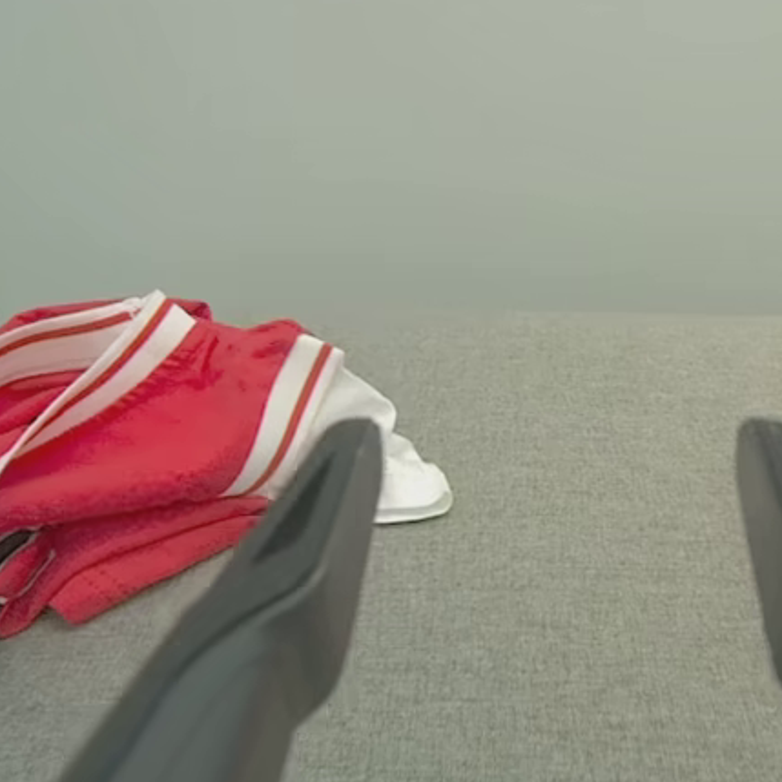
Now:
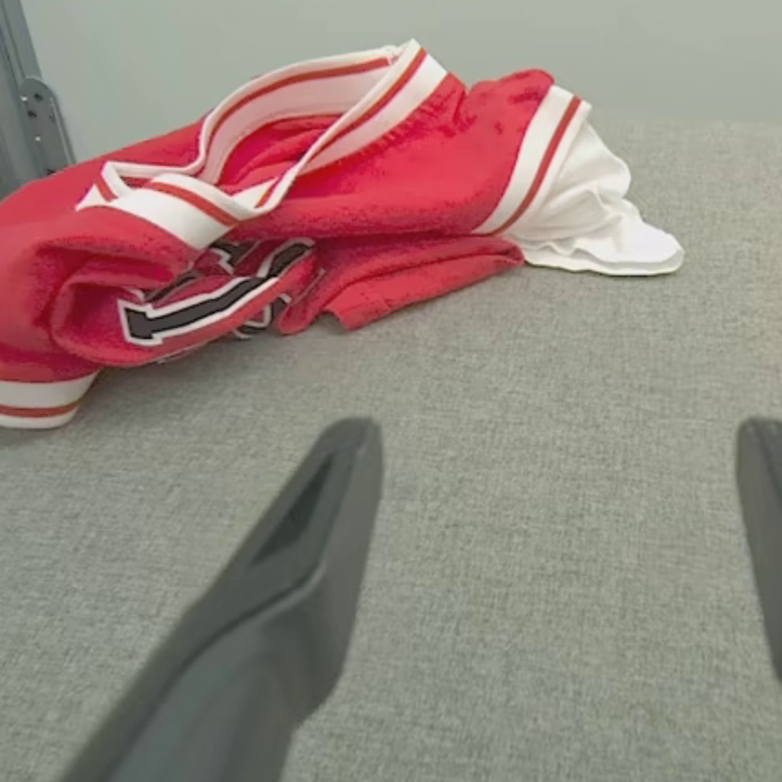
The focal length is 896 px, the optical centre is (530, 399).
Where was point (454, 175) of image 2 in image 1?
[197, 439]
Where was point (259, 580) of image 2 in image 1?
on the gripper
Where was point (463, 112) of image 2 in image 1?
[212, 363]
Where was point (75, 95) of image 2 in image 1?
out of view
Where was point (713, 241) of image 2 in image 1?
[491, 469]
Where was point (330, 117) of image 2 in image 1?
[69, 376]
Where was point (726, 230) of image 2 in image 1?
[505, 454]
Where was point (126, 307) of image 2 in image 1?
out of view
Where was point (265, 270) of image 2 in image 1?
out of view
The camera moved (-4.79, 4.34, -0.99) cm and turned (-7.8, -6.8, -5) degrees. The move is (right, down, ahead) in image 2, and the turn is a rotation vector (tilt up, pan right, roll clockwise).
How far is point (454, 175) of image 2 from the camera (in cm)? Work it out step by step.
Same point in image 1: (197, 439)
Lens distortion: small
Corrected for the turn = (197, 439) rotated by (7.8, 6.8, 5) degrees = (315, 294)
Parallax in x = 315 - 454 = -139 px
Pixels from centre = 315 - 530 = -215 px
Depth = (focal length × move right - pixels from centre × move ahead) / parallax = (896 × (-4.79) - (-215) × (-0.99)) / (-139) = (-4291.84 - 212.85) / (-139) = -4504.69 / (-139) = 32.4 cm
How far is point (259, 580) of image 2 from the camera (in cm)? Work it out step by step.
Same point in image 1: it moves with the camera, so can't triangulate
Estimated depth ≈ 8.0 cm
